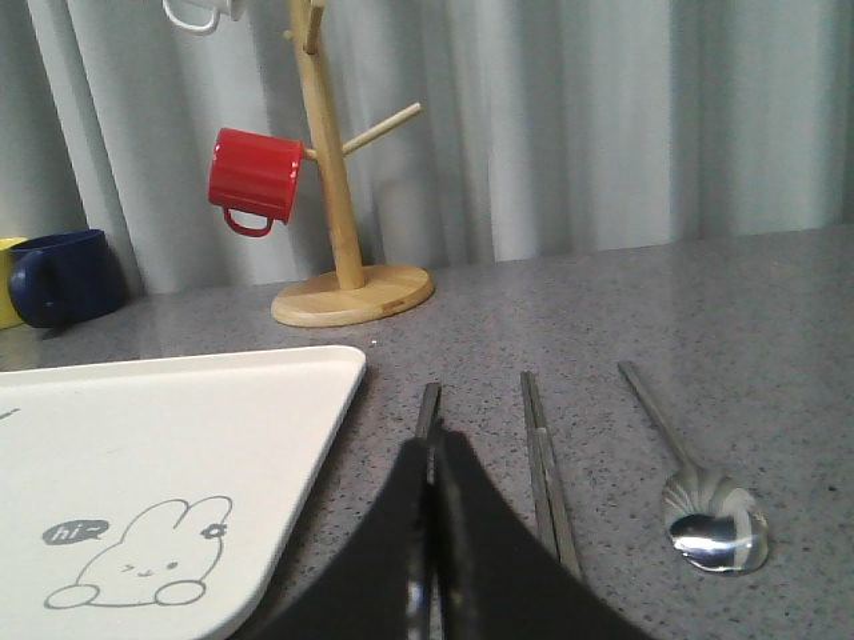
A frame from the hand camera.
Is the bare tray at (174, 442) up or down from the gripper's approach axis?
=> In gripper coordinates, the vertical direction toward the bare tray at (174, 442) is down.
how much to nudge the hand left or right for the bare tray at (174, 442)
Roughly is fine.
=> Roughly 15 centimeters left for the bare tray at (174, 442).
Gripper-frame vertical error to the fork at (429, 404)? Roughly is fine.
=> The gripper's vertical error to the fork at (429, 404), expressed in its own frame, is 12 centimeters down.
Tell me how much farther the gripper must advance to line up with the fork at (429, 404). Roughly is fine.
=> 25 centimeters ahead.
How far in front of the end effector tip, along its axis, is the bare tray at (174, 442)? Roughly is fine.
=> Estimated 23 centimeters.
